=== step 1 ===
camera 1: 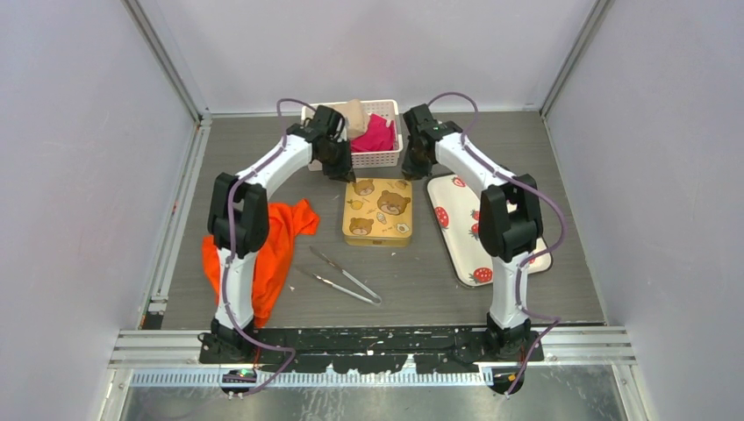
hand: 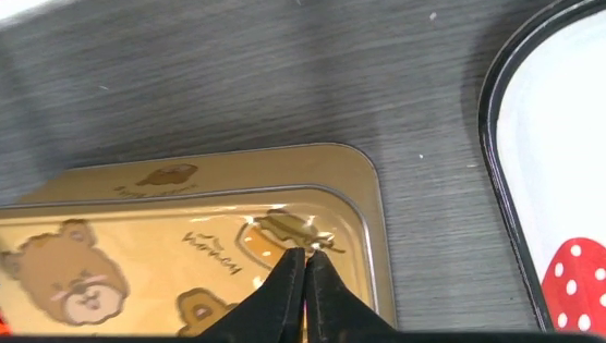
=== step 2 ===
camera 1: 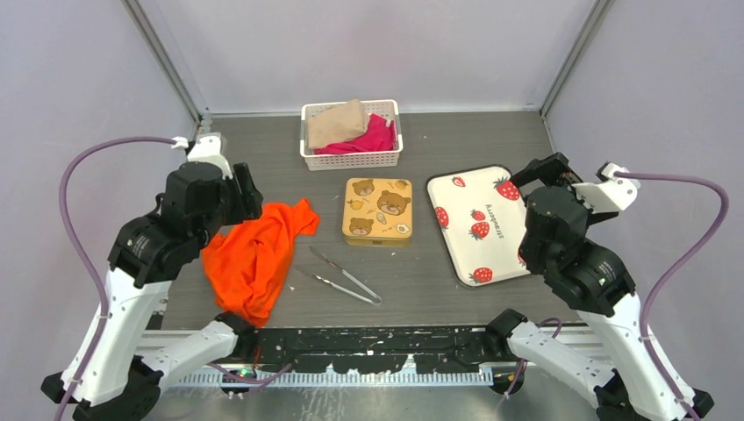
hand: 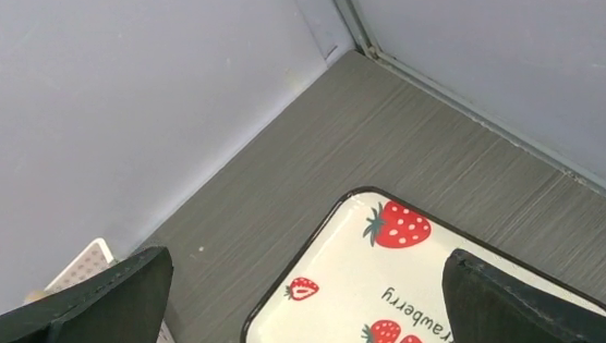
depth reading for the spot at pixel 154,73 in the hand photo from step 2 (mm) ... 678
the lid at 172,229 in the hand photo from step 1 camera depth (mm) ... 177
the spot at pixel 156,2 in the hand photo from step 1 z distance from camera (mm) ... 208
